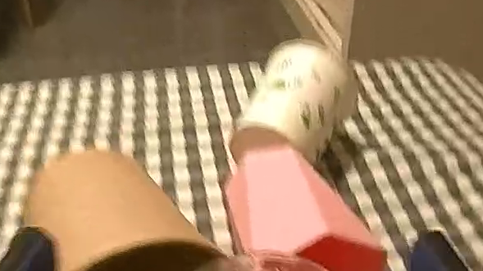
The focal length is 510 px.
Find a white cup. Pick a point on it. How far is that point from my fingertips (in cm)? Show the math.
Where the fingertips would meet: pixel (230, 231), depth ≈ 13.1 cm
White cup: pixel (302, 98), depth ≈ 30.7 cm
Forward = object depth - fingertip depth = 30.7 - 13.1 = 17.6 cm
Right of the fingertips ≈ 4.3 cm
Down from the fingertips ≈ -3.6 cm
Straight-line distance = √(forward² + right² + down²) = √(17.6² + 4.3² + (-3.6)²) = 18.5 cm
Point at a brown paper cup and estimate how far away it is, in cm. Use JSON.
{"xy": [125, 246], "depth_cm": 16.9}
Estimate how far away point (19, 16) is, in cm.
191.8
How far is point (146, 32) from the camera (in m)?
1.799
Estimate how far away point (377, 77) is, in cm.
43.6
